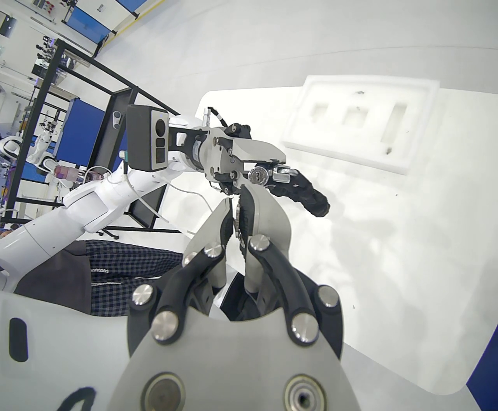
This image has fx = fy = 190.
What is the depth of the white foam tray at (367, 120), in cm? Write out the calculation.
True span ~ 30.4 cm
Edges: (298, 99), (425, 128)
Span in the image = sqrt((425 - 298)**2 + (128 - 99)**2) = 130 px
Distance from the camera = focal length * true span / span in the image = 190 * 30.4 / 130 = 44.4 cm
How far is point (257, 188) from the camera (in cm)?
12.4
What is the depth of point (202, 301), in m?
0.08
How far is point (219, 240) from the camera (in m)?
0.10
